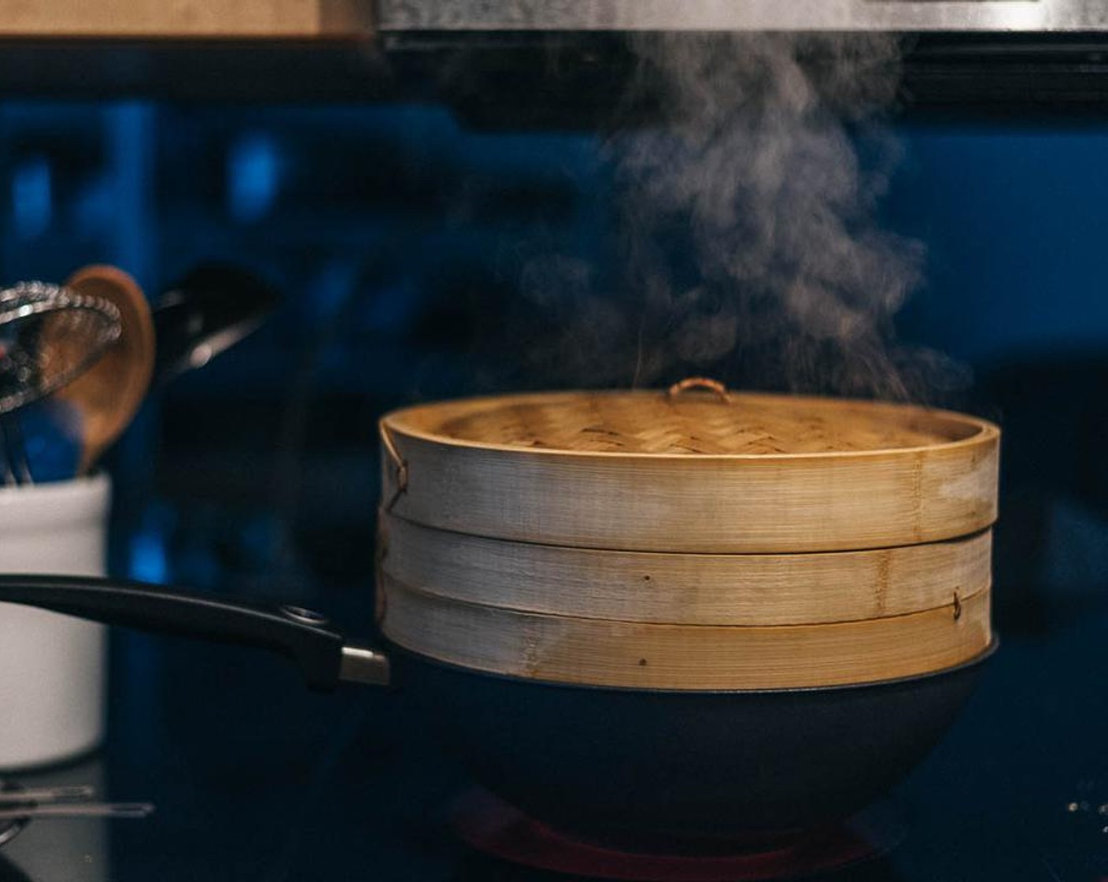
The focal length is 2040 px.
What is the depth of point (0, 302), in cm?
99.6
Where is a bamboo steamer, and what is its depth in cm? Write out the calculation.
Position in the image: (690, 469)
Edge pixels: (385, 465), (996, 478)
Size in the image = √((996 - 385)² + (478 - 465)²) = 611 px
Physical size ≈ 24.2 cm
Depth = focal length × physical size / size in the image = 2040 × 24.2 / 611 = 80.8 cm
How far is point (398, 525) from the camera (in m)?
0.85
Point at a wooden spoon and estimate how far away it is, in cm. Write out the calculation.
Position in the image: (116, 364)
Edge pixels: (86, 472), (121, 271)
Size in the image = √((121 - 86)² + (472 - 271)²) = 204 px
Physical size ≈ 10.6 cm
Depth = focal length × physical size / size in the image = 2040 × 10.6 / 204 = 106.0 cm
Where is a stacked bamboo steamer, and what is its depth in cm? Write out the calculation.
Position in the image: (688, 539)
Edge pixels: (382, 531), (990, 544)
Size in the image = √((990 - 382)² + (544 - 531)²) = 608 px
Physical size ≈ 23.8 cm
Depth = focal length × physical size / size in the image = 2040 × 23.8 / 608 = 79.9 cm
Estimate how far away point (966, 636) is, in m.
0.83
